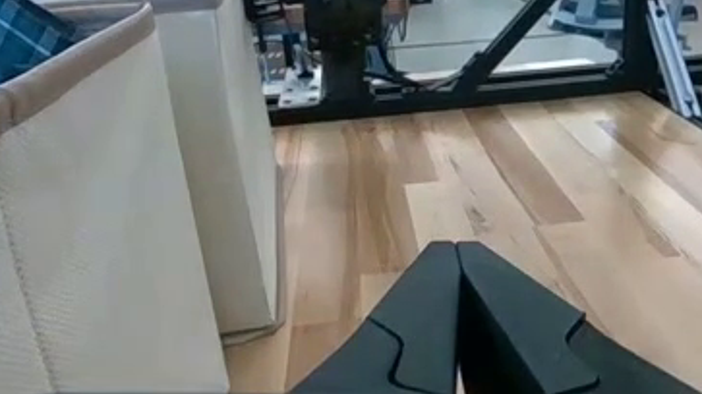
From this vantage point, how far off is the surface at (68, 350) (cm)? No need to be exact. Measured from the camera, the surface at (68, 350) is 17 centimeters away.
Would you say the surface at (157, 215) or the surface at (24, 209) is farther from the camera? Comparing the surface at (24, 209) and the surface at (157, 215), the more distant object is the surface at (157, 215).
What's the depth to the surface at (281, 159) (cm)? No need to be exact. The distance between the camera and the surface at (281, 159) comes out to 67 centimeters.
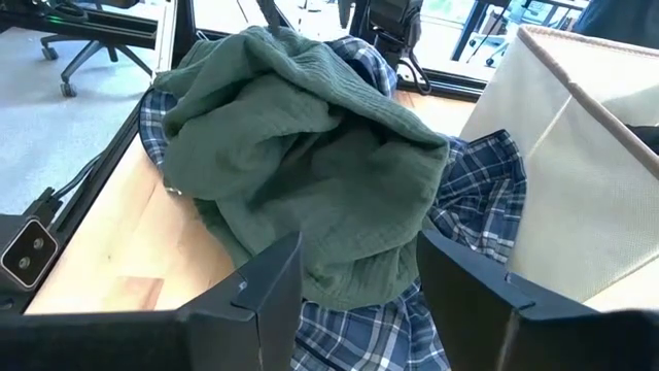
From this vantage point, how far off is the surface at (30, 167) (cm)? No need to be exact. Measured from the camera, the surface at (30, 167) is 146 centimeters away.
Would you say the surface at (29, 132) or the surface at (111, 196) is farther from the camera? Comparing the surface at (111, 196) and the surface at (29, 132), the more distant object is the surface at (29, 132).
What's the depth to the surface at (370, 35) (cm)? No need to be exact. The distance between the camera and the surface at (370, 35) comes out to 62 centimeters.
